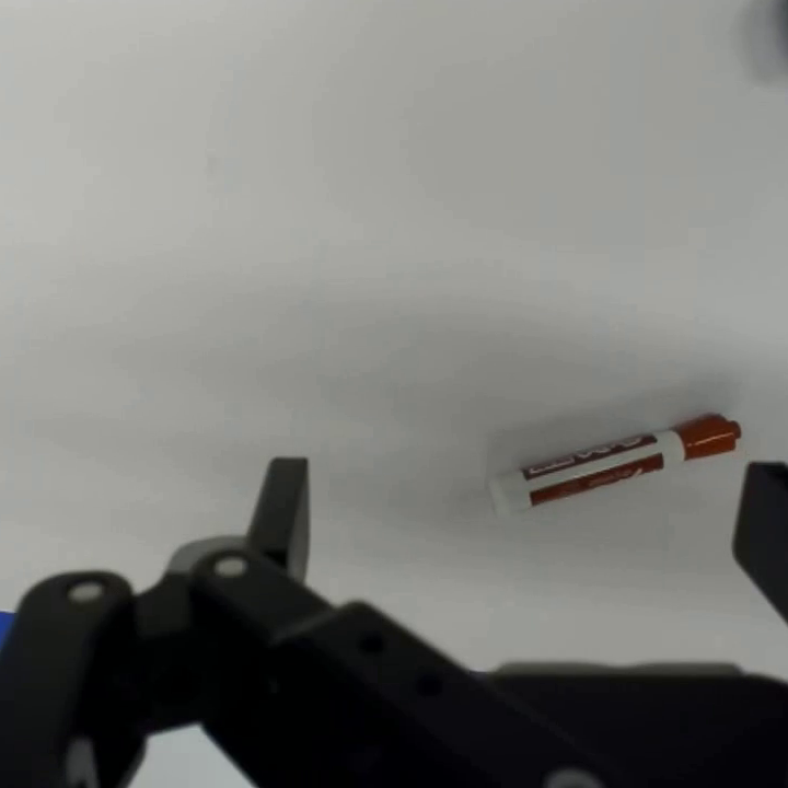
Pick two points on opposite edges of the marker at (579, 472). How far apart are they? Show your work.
Real size ~ 12.1 cm
Edge pixels: (492, 497), (740, 427)
Size in pixels = sqrt((740 - 492)**2 + (497 - 427)**2) = 258 px
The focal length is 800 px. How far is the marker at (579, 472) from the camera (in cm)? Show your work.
Distance = focal length * real size / size in pixels = 800 * 12.1 / 258 = 37.5 cm
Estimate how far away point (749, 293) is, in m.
0.361
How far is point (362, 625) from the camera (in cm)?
9.5
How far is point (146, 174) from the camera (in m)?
0.321
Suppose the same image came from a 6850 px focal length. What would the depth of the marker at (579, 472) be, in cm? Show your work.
Distance = focal length * real size / size in pixels = 6850 * 12.1 / 258 = 321.3 cm
